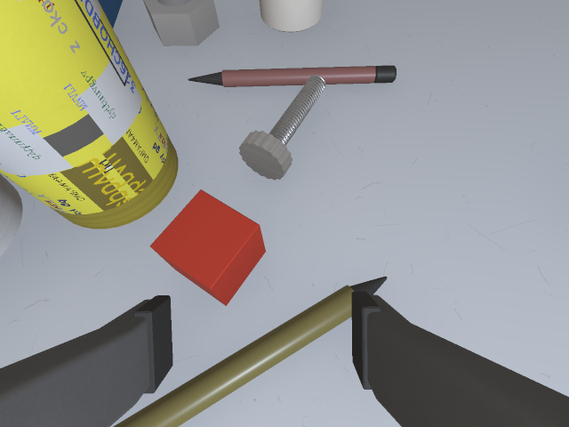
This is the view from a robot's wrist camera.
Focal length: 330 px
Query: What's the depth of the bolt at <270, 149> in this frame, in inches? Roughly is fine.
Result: 5 in.
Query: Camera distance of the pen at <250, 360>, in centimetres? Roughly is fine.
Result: It's about 11 cm away.
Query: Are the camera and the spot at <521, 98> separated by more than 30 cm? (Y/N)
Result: N.
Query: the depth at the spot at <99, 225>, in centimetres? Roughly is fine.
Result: It's 15 cm away.
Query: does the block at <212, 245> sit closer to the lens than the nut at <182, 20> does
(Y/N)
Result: Y.
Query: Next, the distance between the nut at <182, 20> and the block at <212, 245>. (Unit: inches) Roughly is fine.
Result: That's roughly 6 in.
